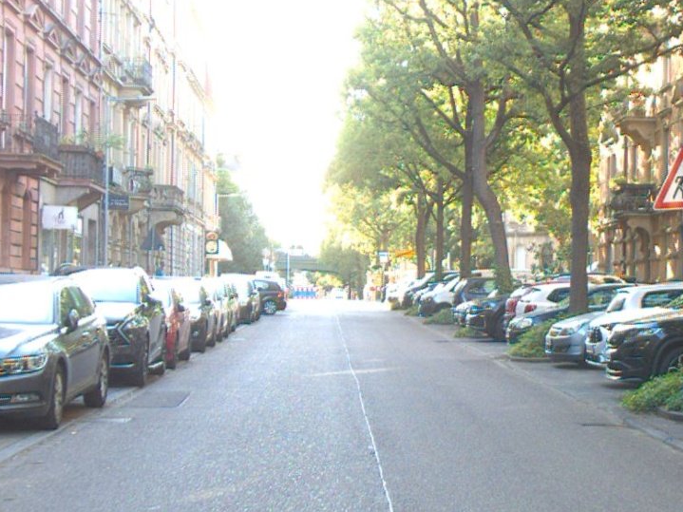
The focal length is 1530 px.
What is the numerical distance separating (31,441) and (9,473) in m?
2.27

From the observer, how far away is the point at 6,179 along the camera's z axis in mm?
38712

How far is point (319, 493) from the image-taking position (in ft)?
35.1

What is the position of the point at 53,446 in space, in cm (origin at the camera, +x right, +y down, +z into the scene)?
(-259, 164, 1398)

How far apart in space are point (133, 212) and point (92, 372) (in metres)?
42.8

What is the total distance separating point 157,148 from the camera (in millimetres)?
70407

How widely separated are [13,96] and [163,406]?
22827 mm

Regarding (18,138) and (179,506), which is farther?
(18,138)

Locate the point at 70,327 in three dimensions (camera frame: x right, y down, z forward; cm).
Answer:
(-281, 70, 1613)

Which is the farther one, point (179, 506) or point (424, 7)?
point (424, 7)

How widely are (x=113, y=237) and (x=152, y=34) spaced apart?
1291 cm

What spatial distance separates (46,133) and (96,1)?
15786mm

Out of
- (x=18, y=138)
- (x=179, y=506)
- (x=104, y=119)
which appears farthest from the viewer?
(x=104, y=119)

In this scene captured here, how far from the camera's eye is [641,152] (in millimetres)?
58253

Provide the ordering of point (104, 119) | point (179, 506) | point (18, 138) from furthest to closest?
1. point (104, 119)
2. point (18, 138)
3. point (179, 506)

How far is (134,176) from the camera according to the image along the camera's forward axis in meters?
60.6

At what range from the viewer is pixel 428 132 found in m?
64.1

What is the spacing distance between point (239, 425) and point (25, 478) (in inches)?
171

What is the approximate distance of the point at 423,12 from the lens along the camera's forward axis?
43743mm

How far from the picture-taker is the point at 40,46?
142 ft

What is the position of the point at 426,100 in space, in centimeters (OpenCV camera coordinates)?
(298, -519, 5355)

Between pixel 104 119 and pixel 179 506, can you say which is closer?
pixel 179 506

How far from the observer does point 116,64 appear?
5811 cm
